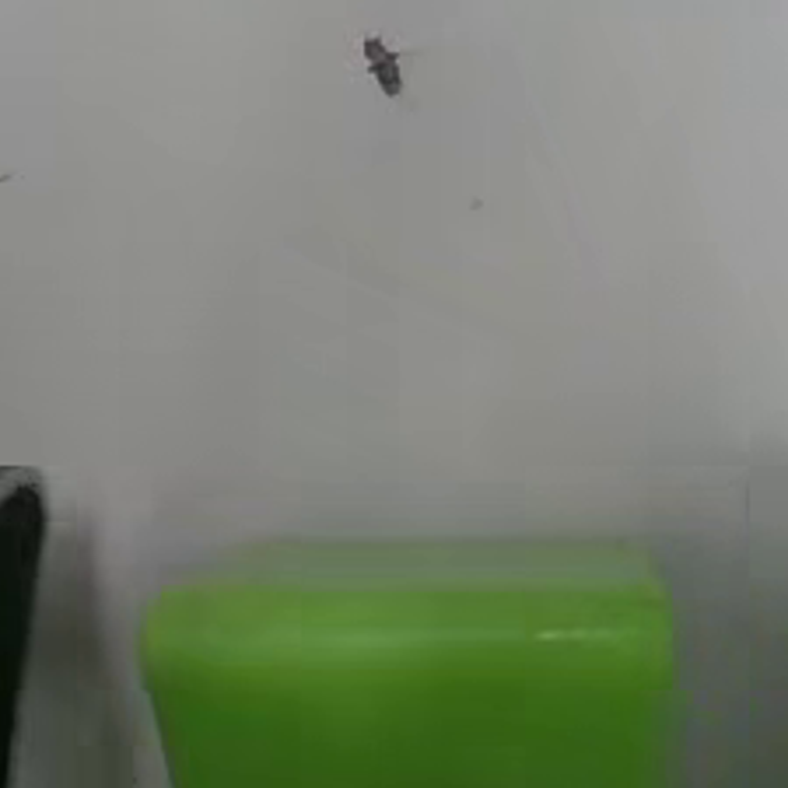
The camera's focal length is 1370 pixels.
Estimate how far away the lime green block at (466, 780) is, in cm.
8.3
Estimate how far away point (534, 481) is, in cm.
10.4
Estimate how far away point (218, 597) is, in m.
0.085
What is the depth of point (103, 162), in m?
0.126
